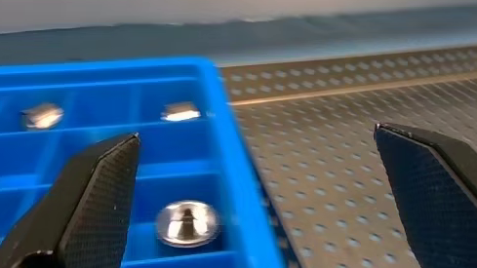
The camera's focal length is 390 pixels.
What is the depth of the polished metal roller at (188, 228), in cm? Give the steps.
True size ~ 3.1 cm
Opposite edges: (188, 201), (188, 247)
Apparent size = 247 - 201 = 46 px
Distance = focal length * true size / apparent size = 390 * 3.1 / 46 = 26.3 cm
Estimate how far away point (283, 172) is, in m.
0.35
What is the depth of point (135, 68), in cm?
32.4
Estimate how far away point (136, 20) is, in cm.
54.8
